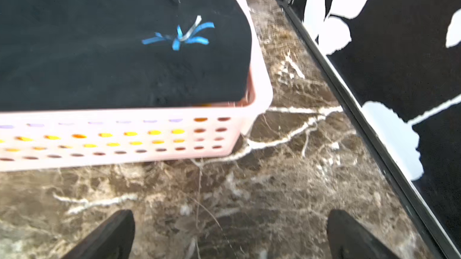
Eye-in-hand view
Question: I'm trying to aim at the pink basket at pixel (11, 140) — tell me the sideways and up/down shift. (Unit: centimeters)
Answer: Jog 12.8 cm to the left and 1.7 cm up.

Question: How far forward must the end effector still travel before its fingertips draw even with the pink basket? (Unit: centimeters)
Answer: Looks like 3.2 cm.

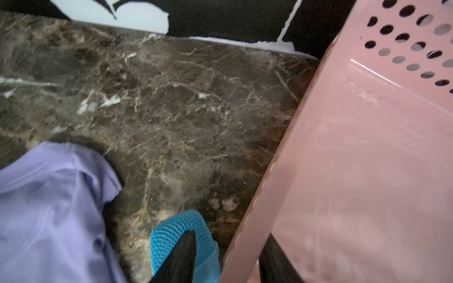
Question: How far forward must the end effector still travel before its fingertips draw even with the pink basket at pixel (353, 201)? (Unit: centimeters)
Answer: Looks like 5.1 cm.

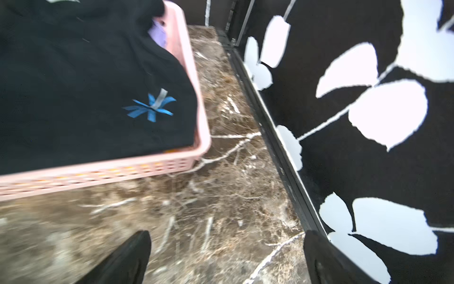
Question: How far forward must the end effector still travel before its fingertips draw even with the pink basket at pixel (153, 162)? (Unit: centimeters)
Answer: Looks like 7.3 cm.

